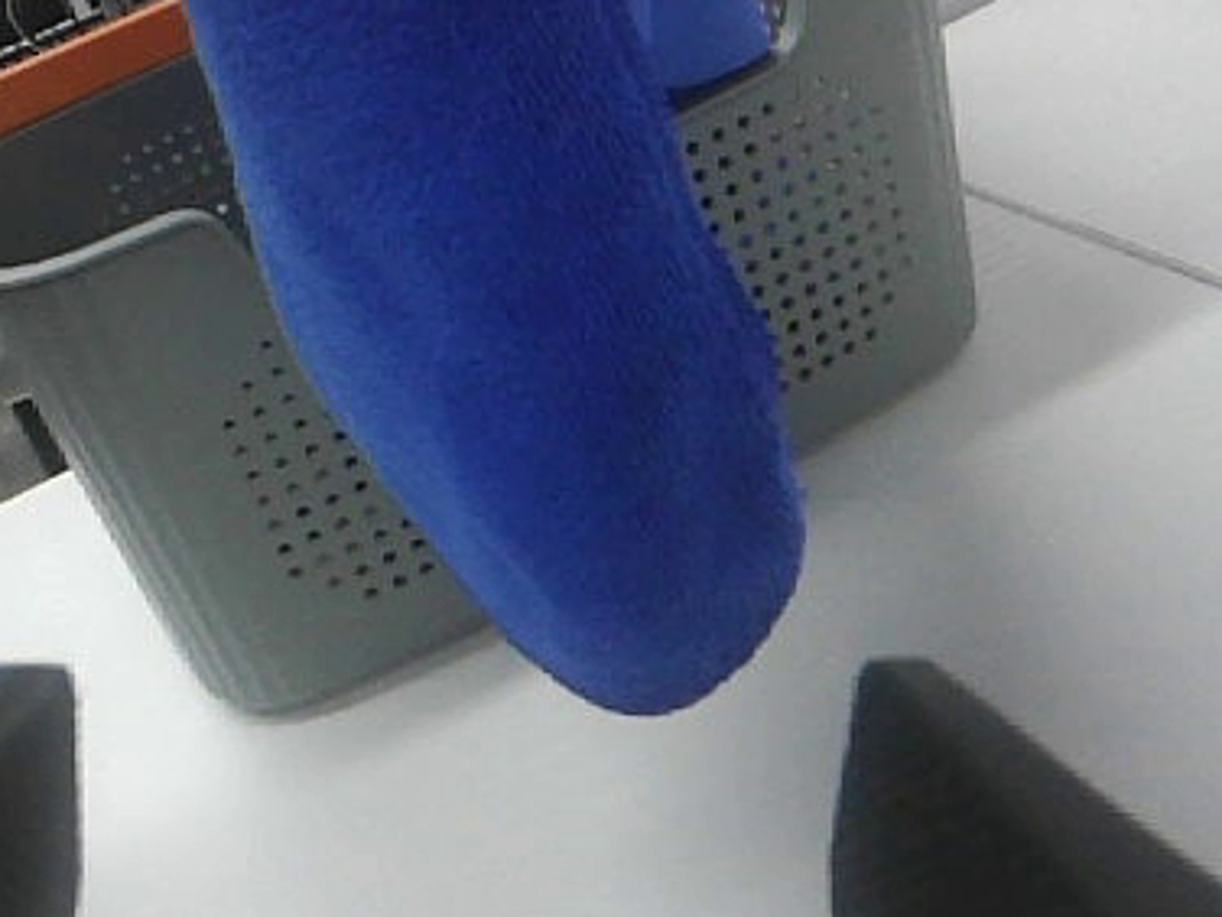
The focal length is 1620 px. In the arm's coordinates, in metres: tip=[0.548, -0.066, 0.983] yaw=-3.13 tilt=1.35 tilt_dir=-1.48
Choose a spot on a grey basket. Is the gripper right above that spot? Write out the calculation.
Grey basket: pixel (89, 258)
Spot straight below the gripper: below the picture
Gap right in the picture ≈ -0.134 m
Gap up in the picture ≈ 0.313 m
Picture right, in the arm's axes = (cos(yaw), sin(yaw)) = (cos(-3.13), sin(-3.13)) = (-1.000, -0.012)
Picture up, in the arm's axes = (-sin(yaw), cos(yaw)) = (0.012, -1.000)
Move = gap right × picture right + gap up × picture up = -0.134 × (-1.000, -0.012) + 0.313 × (0.012, -1.000) = (0.138, -0.311) m
Target = tip + move = (0.548, -0.066) + (0.138, -0.311) = (0.686, -0.377) m
Length of the move = √(0.138² + (-0.311)²) = 0.340 m
Lined up (within 0.02 m)? 0.340 ≥ 0.02, so no
